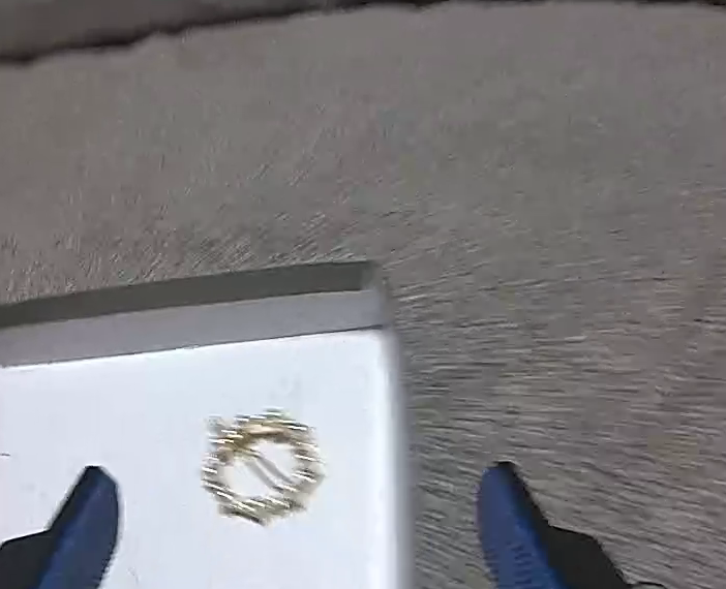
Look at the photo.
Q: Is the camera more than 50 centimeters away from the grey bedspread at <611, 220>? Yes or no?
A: No.
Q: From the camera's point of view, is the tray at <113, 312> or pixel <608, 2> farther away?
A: Pixel <608, 2>.
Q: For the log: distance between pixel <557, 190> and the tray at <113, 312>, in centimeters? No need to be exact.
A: About 24 centimeters.
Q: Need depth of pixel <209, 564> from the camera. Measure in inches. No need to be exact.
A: About 7 inches.
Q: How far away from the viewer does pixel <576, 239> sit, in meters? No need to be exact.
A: About 0.30 meters.
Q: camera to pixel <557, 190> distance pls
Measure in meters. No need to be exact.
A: About 0.33 meters.
